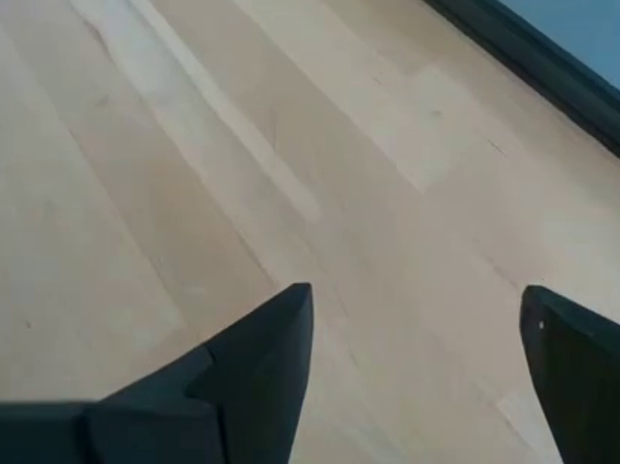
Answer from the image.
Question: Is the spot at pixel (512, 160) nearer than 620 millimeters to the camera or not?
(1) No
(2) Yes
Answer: (2) Yes

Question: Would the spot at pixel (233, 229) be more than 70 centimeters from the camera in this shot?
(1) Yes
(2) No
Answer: (2) No

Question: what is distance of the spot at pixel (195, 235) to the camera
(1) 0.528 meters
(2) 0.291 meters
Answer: (2) 0.291 meters

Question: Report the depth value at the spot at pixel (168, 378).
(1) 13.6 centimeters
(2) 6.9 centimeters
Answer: (2) 6.9 centimeters

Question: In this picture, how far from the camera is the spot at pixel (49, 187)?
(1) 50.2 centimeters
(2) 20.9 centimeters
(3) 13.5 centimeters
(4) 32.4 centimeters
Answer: (4) 32.4 centimeters

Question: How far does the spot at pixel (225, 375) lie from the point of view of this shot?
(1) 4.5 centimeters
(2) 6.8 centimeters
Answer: (2) 6.8 centimeters

